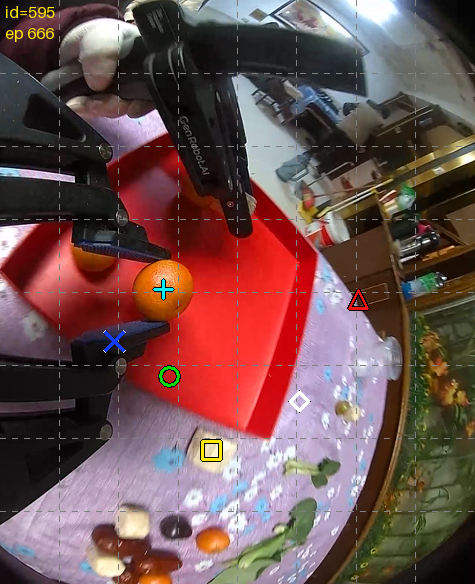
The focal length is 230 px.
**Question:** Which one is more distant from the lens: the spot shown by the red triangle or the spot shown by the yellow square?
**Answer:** The spot shown by the red triangle lies farther out.

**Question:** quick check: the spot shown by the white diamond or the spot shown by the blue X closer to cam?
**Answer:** The spot shown by the blue X sits closer.

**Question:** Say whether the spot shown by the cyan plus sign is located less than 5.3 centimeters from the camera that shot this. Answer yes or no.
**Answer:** No.

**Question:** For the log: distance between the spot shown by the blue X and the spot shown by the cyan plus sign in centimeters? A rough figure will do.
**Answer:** It's about 4 centimeters.

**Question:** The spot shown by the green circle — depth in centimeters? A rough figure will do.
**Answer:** It's 16 centimeters away.

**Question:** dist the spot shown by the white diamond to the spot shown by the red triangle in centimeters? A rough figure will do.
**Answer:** Close to 131 centimeters.

